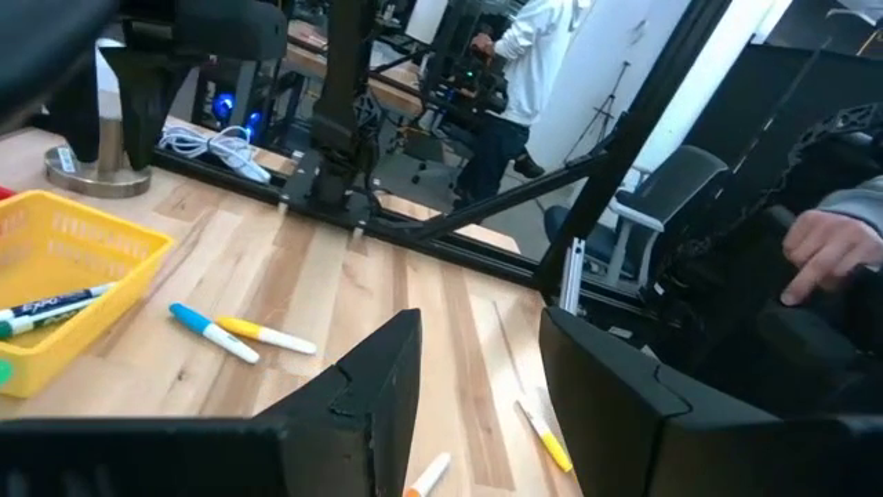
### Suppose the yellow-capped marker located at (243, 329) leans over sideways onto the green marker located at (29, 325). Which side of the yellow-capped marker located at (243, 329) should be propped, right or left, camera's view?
left

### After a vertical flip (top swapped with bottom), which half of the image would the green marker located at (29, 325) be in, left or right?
left

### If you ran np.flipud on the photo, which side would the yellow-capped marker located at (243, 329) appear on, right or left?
left

